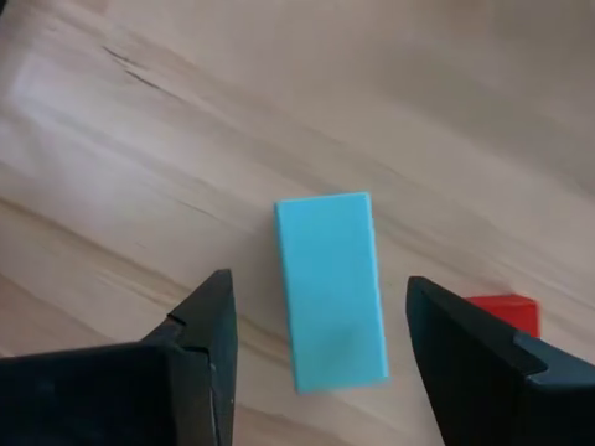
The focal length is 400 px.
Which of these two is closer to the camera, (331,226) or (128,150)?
(331,226)

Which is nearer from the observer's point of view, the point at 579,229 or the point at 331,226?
the point at 331,226

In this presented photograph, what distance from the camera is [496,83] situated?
14.8 cm

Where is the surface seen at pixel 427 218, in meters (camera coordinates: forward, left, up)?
(0.152, -0.050, 0.002)

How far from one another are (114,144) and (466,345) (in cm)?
14.0

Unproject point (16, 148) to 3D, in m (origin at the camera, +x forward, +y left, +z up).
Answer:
(0.156, 0.106, 0.028)

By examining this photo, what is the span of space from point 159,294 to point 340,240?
8.2 centimetres

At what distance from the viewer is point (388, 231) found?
0.153m

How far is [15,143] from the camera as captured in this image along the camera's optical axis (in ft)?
0.512

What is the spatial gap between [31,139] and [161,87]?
0.175 ft

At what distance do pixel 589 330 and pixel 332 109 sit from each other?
0.434 feet

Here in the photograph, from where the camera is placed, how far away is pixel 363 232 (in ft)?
0.366

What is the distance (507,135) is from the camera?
149 mm

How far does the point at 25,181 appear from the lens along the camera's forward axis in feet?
0.514

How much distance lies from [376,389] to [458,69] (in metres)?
0.127

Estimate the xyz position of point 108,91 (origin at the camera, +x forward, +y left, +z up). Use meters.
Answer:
(0.154, 0.071, 0.050)

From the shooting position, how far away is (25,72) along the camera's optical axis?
154mm

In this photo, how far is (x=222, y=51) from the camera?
0.497 feet

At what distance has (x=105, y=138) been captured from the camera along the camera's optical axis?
0.155 metres

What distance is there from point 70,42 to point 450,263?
0.166 m
